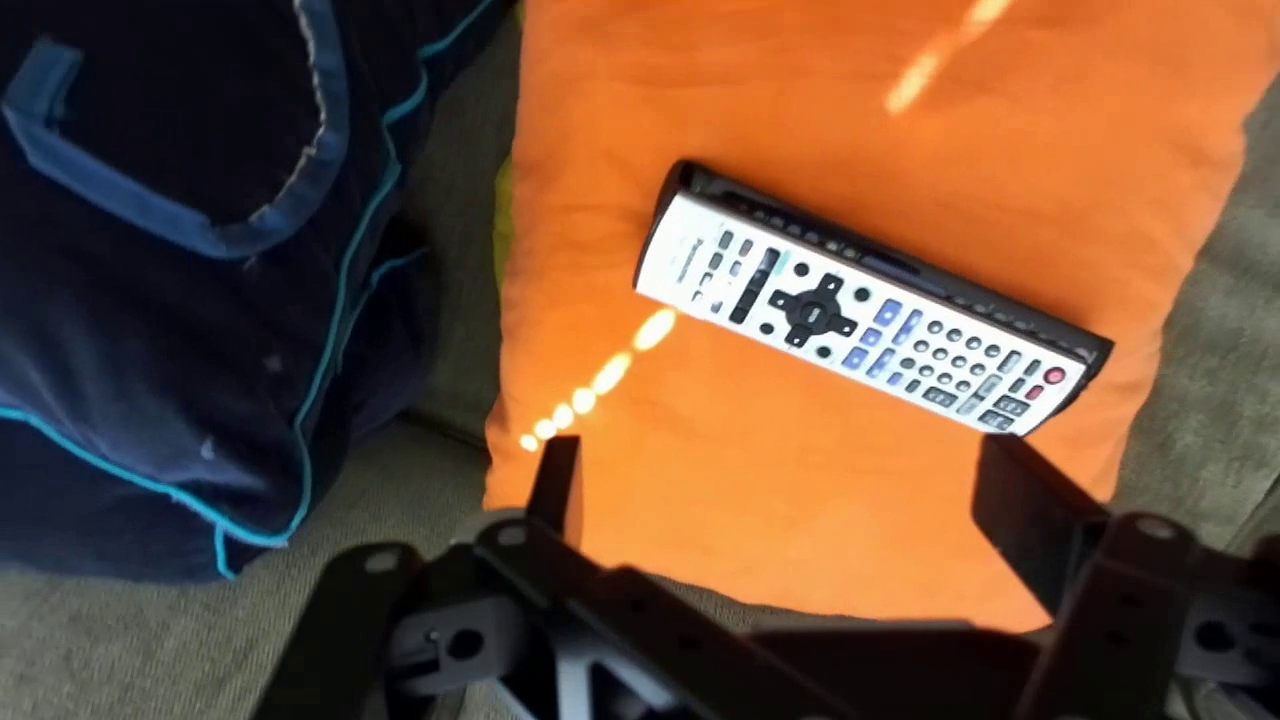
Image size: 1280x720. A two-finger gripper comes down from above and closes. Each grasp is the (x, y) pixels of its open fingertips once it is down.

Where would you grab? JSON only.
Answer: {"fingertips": [[820, 379], [904, 223]]}

